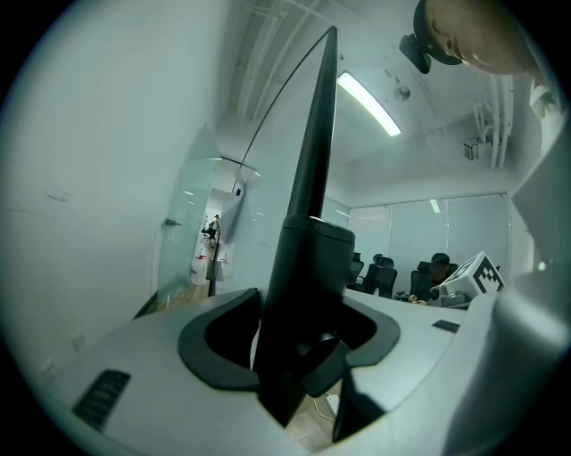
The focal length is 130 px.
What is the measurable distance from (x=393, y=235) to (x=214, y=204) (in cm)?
397.4

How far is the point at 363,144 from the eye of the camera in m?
2.702

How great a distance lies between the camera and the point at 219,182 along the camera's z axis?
7.862 feet

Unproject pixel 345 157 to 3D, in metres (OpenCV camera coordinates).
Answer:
(1.633, -1.875, 3.334)

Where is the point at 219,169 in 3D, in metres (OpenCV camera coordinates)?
(-1.300, -1.059, 2.326)

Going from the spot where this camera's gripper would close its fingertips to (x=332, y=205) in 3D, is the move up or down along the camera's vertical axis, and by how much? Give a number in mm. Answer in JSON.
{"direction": "up", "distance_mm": 548}

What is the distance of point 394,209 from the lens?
2.473 metres

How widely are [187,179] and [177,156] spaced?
0.376m

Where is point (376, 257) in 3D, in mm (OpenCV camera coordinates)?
(1546, 579, 2051)

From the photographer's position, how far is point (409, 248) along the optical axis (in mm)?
2061

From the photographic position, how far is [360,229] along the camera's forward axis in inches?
125.03

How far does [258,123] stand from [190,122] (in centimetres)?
177.8

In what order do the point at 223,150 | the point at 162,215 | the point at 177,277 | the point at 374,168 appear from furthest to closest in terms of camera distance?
the point at 374,168
the point at 223,150
the point at 177,277
the point at 162,215

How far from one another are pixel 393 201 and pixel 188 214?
3.872 m

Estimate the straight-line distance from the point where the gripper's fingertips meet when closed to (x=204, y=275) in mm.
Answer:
2617

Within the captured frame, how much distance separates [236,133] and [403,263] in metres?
4.210

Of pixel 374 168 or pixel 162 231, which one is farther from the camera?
pixel 374 168

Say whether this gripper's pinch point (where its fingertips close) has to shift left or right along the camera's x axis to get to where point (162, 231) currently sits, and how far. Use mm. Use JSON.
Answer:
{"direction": "left", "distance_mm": 1385}

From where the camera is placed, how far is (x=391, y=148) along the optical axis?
2542mm

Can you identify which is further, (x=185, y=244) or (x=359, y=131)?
(x=359, y=131)

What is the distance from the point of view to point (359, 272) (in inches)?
87.11

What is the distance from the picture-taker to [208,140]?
5.345 feet

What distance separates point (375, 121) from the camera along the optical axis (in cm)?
197.2

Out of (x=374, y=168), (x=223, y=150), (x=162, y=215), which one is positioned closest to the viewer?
(x=162, y=215)

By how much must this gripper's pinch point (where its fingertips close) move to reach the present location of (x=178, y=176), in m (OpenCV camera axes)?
(-1.258, -0.610, 1.159)

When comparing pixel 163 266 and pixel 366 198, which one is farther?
pixel 366 198

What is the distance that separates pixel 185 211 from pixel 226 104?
213.4cm
